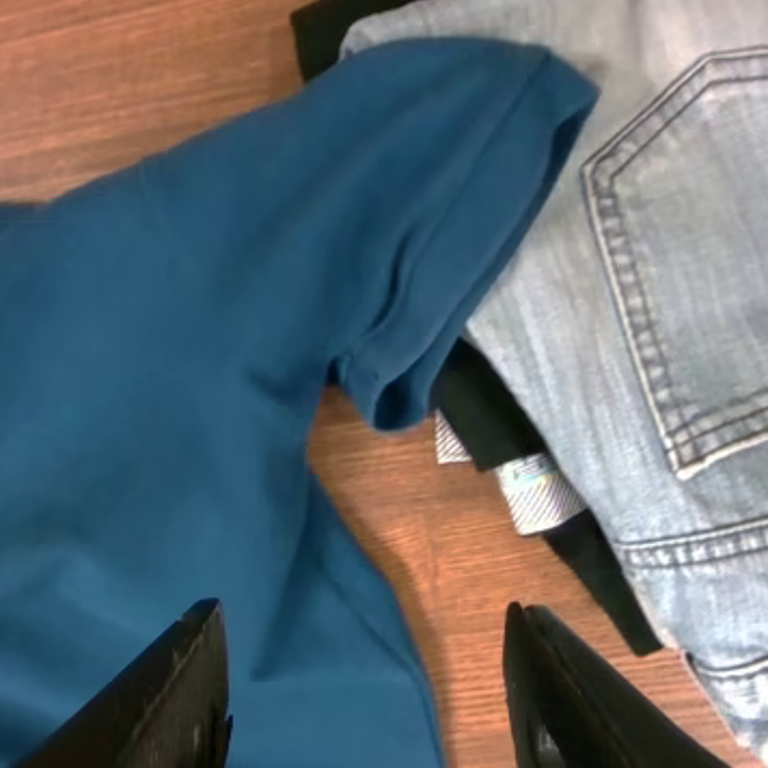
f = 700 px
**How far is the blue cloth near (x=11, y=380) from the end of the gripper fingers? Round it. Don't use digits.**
twenty-five centimetres

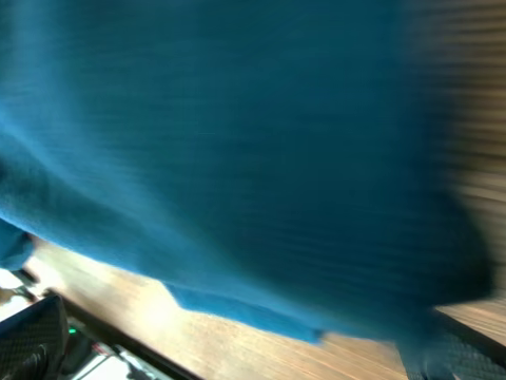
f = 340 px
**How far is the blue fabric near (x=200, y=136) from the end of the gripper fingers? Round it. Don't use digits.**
five centimetres

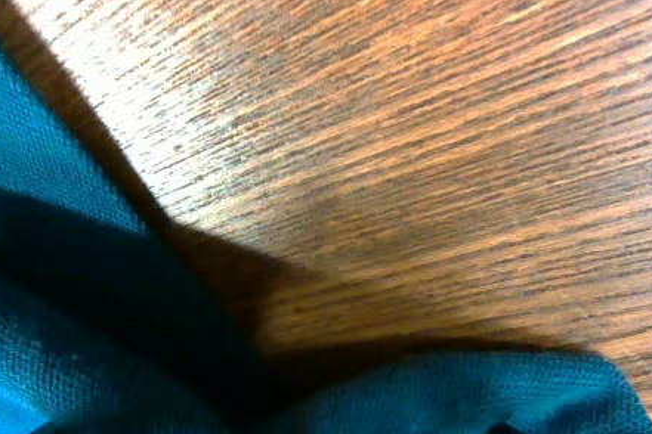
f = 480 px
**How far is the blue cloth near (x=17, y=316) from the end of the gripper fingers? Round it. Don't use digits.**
five centimetres

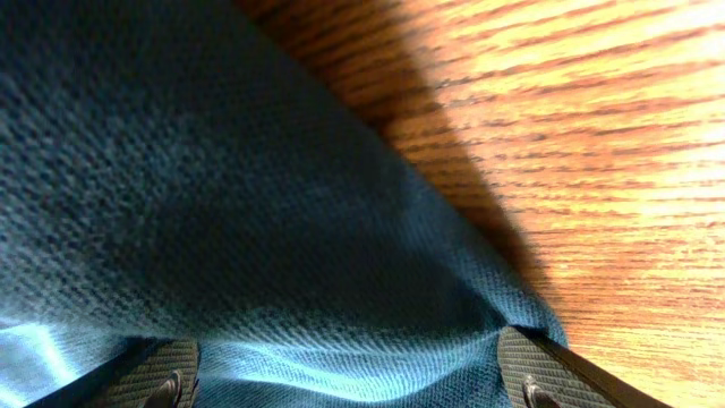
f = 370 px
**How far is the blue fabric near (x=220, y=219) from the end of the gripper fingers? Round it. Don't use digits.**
five centimetres

